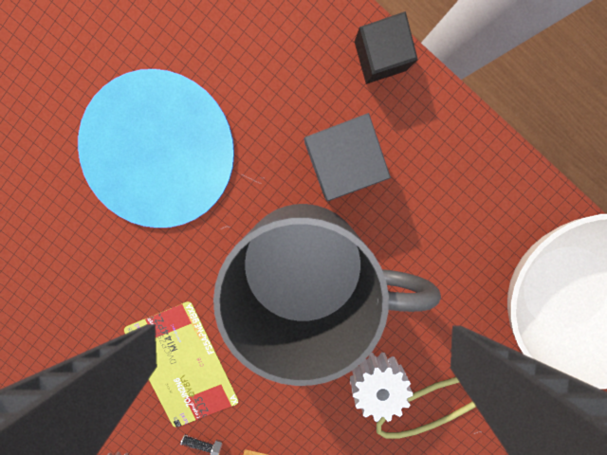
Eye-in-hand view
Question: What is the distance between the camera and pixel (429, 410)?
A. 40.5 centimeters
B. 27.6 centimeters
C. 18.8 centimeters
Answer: B

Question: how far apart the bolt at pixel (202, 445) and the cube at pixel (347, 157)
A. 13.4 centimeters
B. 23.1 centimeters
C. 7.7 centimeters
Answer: B

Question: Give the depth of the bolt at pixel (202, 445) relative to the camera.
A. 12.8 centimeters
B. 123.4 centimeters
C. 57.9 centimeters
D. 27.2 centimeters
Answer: D

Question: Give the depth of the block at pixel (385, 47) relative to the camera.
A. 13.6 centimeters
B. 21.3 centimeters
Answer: B

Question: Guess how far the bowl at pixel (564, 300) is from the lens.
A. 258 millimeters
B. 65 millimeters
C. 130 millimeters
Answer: A

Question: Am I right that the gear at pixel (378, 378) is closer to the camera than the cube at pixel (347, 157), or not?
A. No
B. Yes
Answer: A

